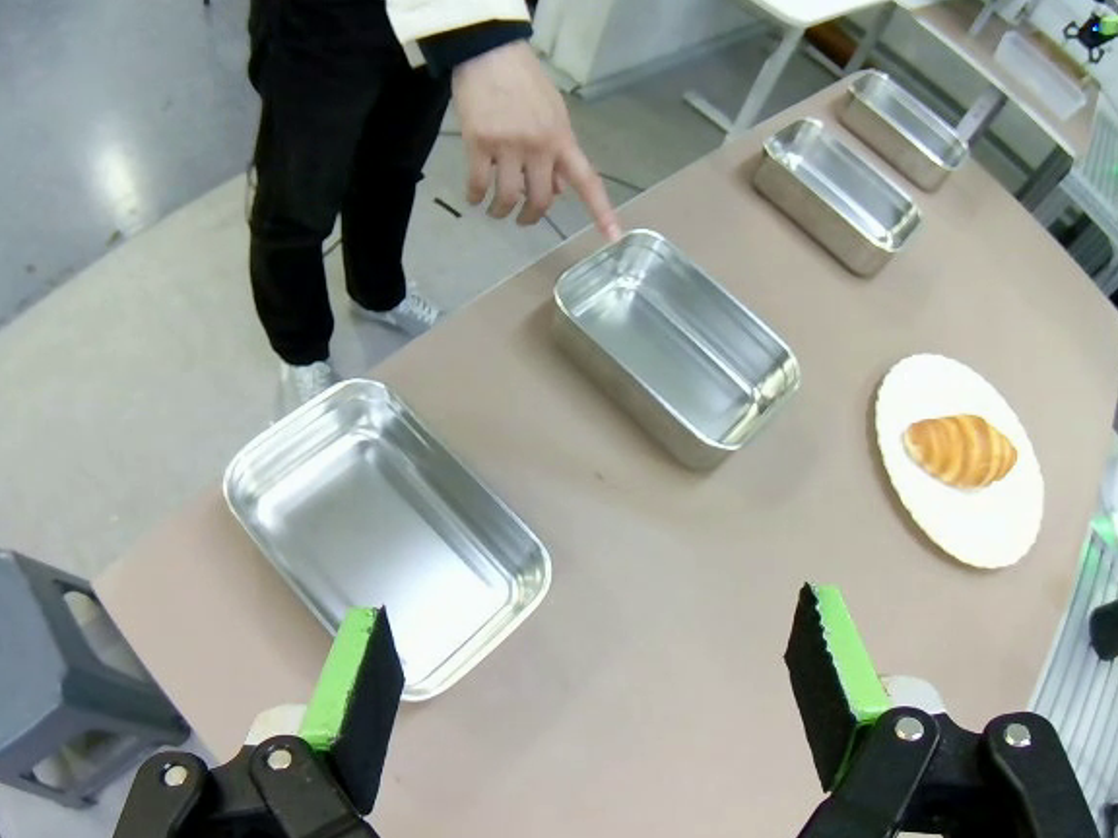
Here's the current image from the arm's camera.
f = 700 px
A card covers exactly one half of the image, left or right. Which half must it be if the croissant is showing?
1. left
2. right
1.
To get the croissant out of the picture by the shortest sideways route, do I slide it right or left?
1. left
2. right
2.
